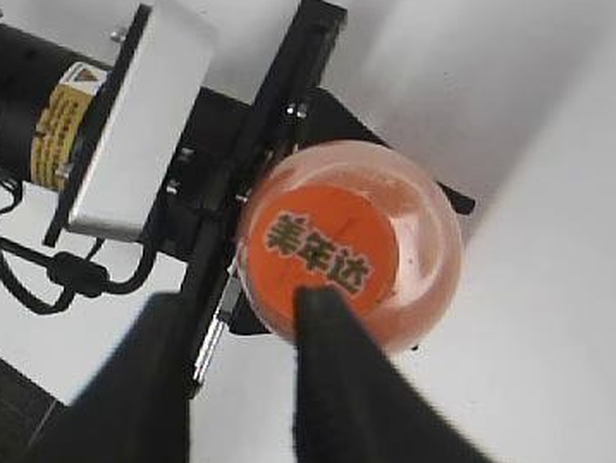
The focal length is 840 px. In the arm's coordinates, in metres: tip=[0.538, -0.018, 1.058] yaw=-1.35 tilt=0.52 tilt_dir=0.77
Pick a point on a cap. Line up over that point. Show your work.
Cap: at (327, 248)
Where the gripper would land: (312, 305)
Error right in the image ≈ 0.004 m
Error up in the image ≈ 0.011 m
Image right, in the arm's axes = (cos(yaw), sin(yaw)) = (cos(-1.35), sin(-1.35)) = (0.219, -0.976)
Image up, in the arm's axes = (-sin(yaw), cos(yaw)) = (0.976, 0.219)
Move = error right × image right + error up × image up = 0.004 × (0.219, -0.976) + 0.011 × (0.976, 0.219) = (0.012, -0.001) m
Target = tip + move = (0.538, -0.018) + (0.012, -0.001) = (0.550, -0.019) m
Length of the move = √(0.012² + (-0.001)²) = 0.012 m
Lined up already (within 0.02 m)? 0.012 < 0.02, so yes
